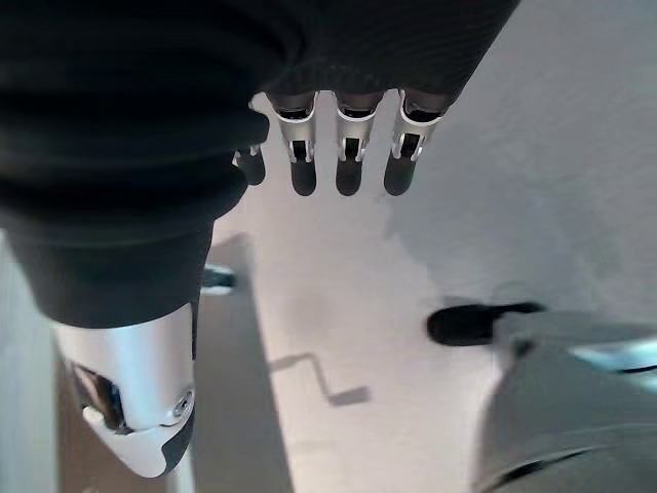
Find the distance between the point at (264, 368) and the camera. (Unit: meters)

0.690 meters from the camera.

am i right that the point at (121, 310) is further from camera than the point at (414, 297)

no

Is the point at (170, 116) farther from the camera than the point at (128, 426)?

no

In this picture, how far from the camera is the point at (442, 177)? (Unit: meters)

Its depth is about 0.627 meters.

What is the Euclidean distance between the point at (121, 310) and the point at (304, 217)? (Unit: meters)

~0.646 meters

